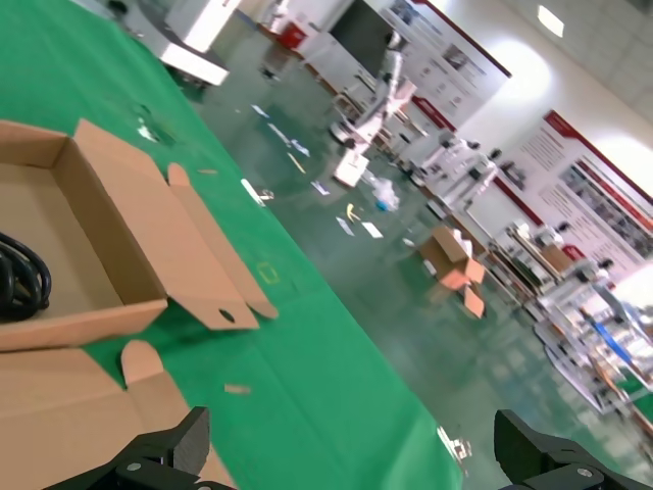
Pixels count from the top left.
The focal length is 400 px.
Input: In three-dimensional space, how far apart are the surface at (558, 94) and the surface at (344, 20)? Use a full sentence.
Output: The surface at (558, 94) and the surface at (344, 20) are 366.7 centimeters apart.
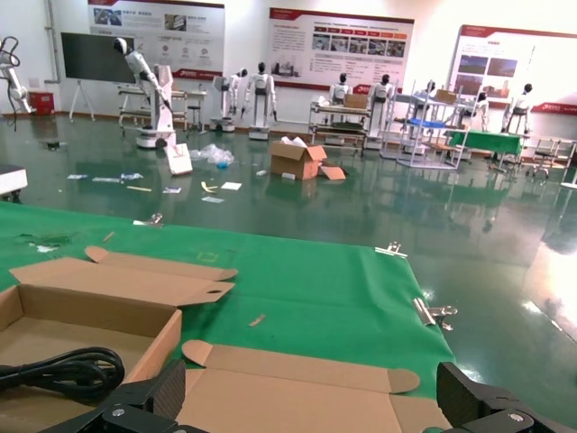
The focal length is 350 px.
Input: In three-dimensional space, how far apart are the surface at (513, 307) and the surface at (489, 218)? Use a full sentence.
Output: The surface at (513, 307) and the surface at (489, 218) are 176.8 centimeters apart.
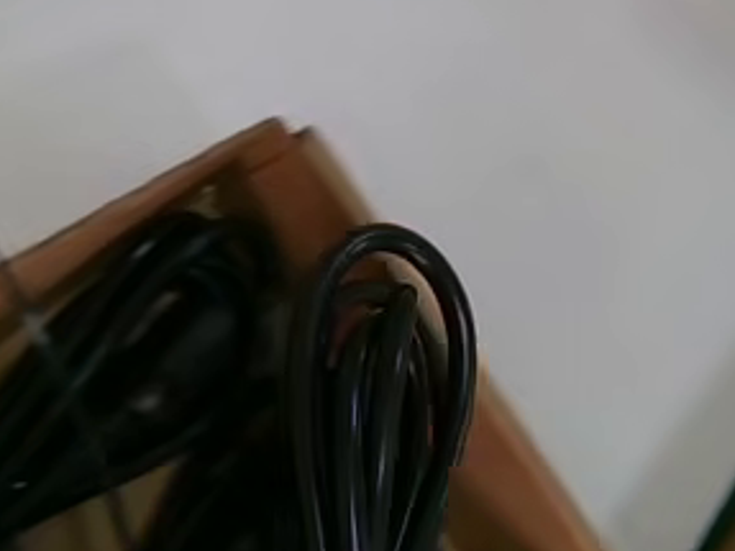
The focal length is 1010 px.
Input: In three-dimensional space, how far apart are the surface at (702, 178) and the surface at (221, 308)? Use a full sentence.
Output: The surface at (702, 178) and the surface at (221, 308) are 24.5 centimeters apart.
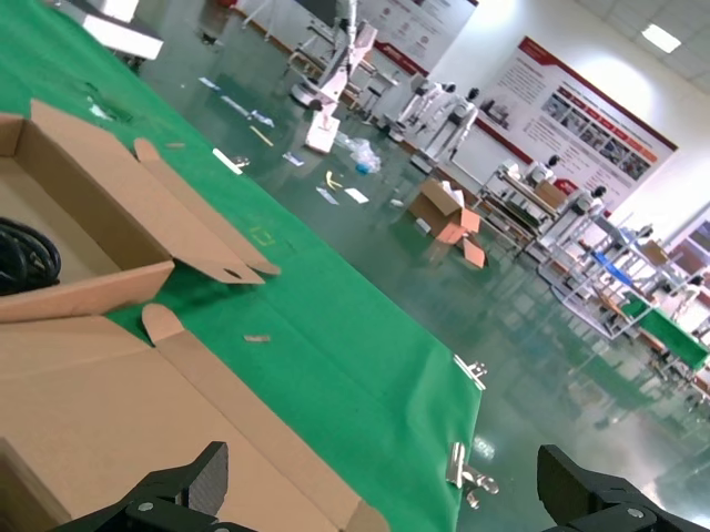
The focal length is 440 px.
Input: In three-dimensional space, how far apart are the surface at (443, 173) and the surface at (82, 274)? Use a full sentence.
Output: The surface at (443, 173) and the surface at (82, 274) are 627.6 centimeters apart.
